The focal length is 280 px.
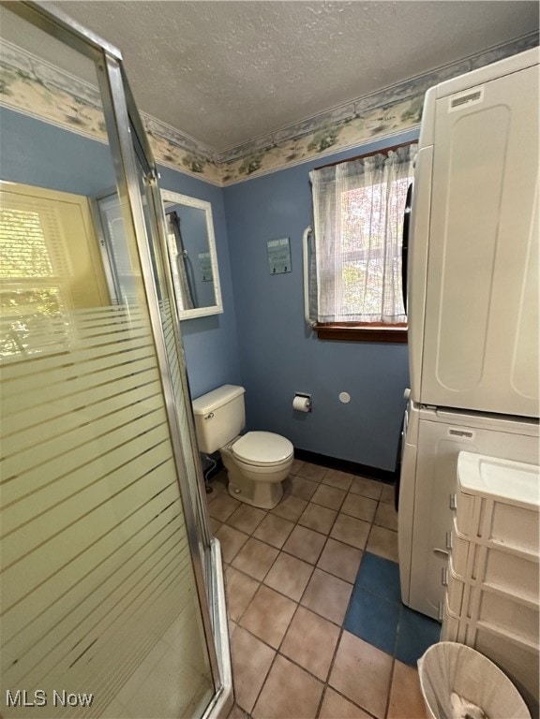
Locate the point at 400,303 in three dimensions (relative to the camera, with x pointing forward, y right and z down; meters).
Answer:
(1.60, 0.76, -0.32)

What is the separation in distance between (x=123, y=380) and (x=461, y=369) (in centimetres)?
103

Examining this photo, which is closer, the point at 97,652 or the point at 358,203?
the point at 97,652

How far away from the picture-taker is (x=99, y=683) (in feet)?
2.20

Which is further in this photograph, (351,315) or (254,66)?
(351,315)

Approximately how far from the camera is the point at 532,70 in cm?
68

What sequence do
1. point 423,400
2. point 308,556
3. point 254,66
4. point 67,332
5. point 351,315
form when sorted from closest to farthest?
point 67,332 → point 423,400 → point 254,66 → point 308,556 → point 351,315

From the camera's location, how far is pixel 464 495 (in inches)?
31.6

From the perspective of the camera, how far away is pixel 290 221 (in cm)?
184

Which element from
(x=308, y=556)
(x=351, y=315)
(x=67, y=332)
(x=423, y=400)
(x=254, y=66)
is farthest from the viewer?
(x=351, y=315)

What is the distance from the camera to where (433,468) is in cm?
101

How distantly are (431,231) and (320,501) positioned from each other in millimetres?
1698

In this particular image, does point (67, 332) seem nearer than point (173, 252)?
Yes

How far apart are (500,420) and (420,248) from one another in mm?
610

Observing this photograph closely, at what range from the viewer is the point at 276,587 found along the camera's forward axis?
1350mm

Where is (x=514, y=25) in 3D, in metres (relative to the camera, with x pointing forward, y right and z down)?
(1.12, 1.00, -1.36)

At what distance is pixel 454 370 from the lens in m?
0.92

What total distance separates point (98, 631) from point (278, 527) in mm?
1184

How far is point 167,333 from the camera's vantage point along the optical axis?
99 cm

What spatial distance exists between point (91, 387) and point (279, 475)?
1.35 meters

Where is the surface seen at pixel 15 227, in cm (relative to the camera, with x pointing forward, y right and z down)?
(68, -63, -33)

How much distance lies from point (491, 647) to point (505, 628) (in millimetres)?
98

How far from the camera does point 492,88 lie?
72cm
